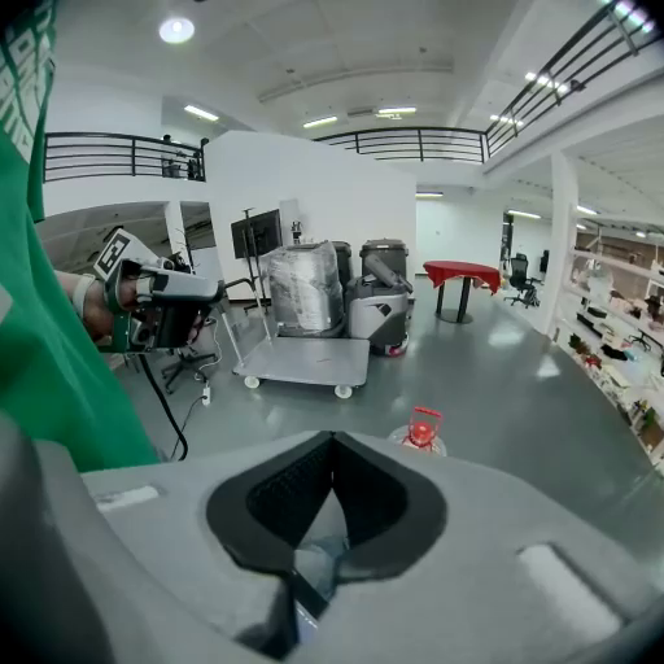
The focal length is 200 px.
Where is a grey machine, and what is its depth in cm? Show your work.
Location: (376, 296)
Opposite edges: (347, 300), (407, 308)
Size in pixels = √((407 − 347)² + (308 − 300)²) = 61 px
Physical size ≈ 54.1 cm
Distance from the camera = focal length × physical size / size in pixels = 200 × 54.1 / 61 = 177.4 cm
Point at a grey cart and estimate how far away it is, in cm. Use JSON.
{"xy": [336, 363], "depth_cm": 152.3}
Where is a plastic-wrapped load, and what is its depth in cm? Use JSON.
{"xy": [308, 296], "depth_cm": 185.7}
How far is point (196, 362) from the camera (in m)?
1.912
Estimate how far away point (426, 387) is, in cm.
144.1
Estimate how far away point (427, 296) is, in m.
3.549
